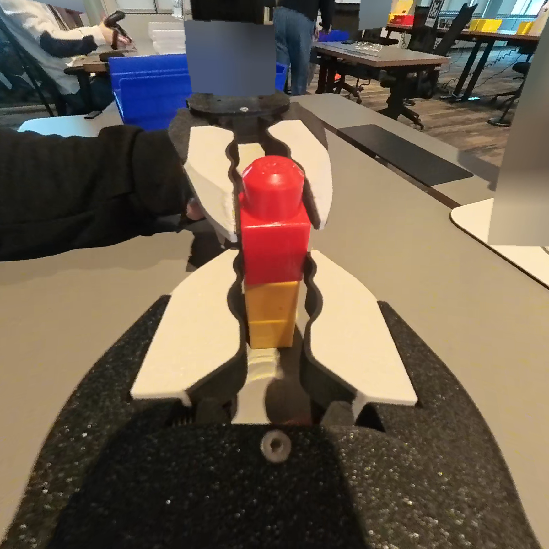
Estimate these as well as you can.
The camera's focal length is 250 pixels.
What's the length of the vector from pixel 1,56 to pixel 136,0 (millimeters)? Leave out the unit.
3073

I'd like to know the distance between pixel 23,328 and pixel 51,23. (in millimeters) Leave out the unit.
1997

Is pixel 61,344 nearer the camera than pixel 1,56, or is it the reverse?
pixel 61,344

Can you see whether pixel 136,0 or pixel 23,328 is farther from the camera?
pixel 136,0

